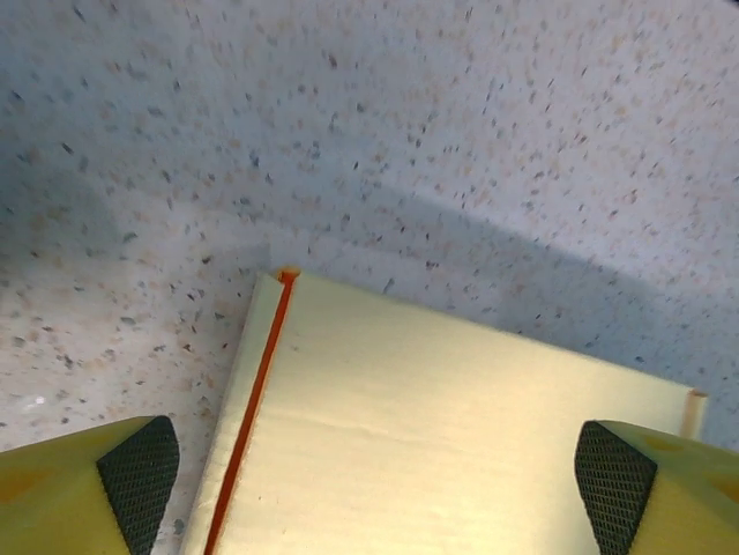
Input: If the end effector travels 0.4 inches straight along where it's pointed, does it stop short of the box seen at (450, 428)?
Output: Yes.
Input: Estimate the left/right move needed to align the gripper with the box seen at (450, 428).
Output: Right: 0.8 inches.
